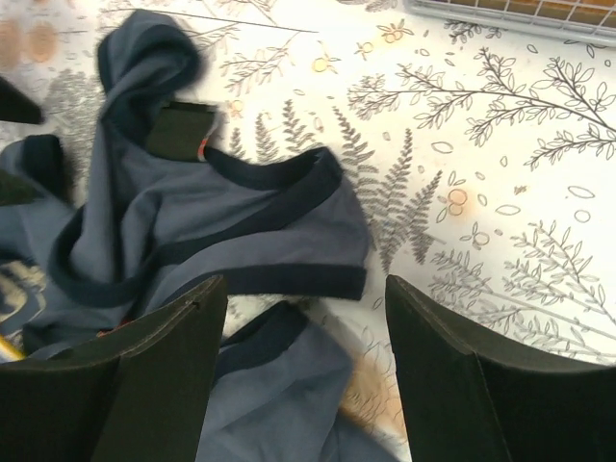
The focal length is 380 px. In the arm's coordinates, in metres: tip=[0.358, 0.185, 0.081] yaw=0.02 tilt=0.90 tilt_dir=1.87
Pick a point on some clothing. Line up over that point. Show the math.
Clothing: at (161, 225)
Going straight down, the gripper lands at: (334, 271)
Offset right in the picture ≈ -0.115 m
Offset up in the picture ≈ 0.023 m
Picture right, in the arm's axes = (cos(yaw), sin(yaw)) = (cos(0.02), sin(0.02)) = (1.000, 0.020)
Picture up, in the arm's axes = (-sin(yaw), cos(yaw)) = (-0.020, 1.000)
Move = offset right × picture right + offset up × picture up = -0.115 × (1.000, 0.020) + 0.023 × (-0.020, 1.000) = (-0.115, 0.021) m
Target = tip + move = (0.358, 0.185) + (-0.115, 0.021) = (0.243, 0.206) m
Length of the move = √((-0.115)² + 0.021²) = 0.117 m
Lined up before moving (within 0.02 m)? 0.117 ≥ 0.02, so no
